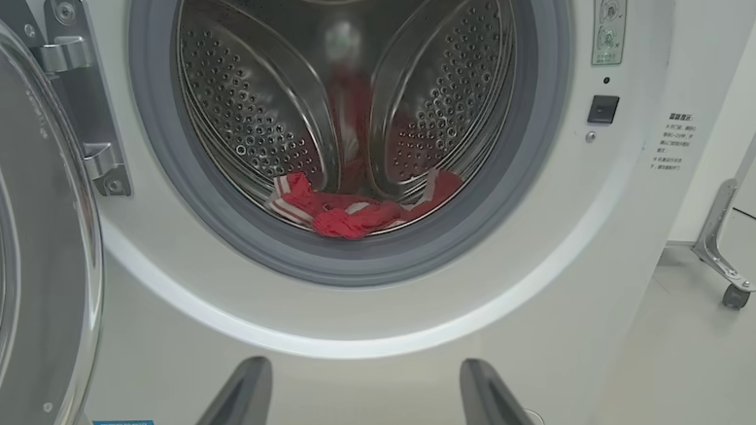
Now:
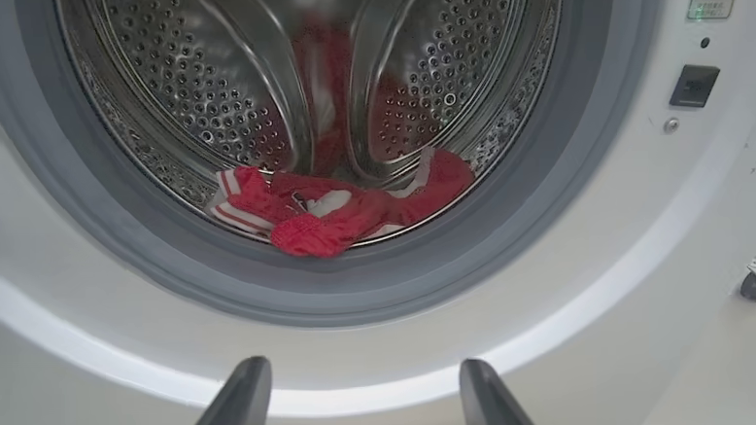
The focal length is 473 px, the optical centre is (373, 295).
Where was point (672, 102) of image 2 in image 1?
[589, 120]
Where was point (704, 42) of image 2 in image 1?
[605, 79]
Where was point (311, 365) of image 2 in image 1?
[338, 316]
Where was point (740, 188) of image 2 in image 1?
[645, 179]
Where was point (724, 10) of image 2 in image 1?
[617, 58]
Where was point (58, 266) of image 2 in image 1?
[169, 234]
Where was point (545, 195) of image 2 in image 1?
[506, 187]
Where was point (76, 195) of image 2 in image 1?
[189, 183]
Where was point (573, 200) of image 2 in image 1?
[527, 191]
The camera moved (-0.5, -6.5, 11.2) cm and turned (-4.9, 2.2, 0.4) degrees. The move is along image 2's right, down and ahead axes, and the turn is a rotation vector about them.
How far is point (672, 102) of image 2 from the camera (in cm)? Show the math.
Match in image 1: (589, 120)
Lens distortion: too large to triangulate
Depth by eye: about 24.2 cm
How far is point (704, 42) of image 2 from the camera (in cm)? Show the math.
Match in image 1: (605, 79)
Lens distortion: too large to triangulate
Depth by eye: about 22.3 cm
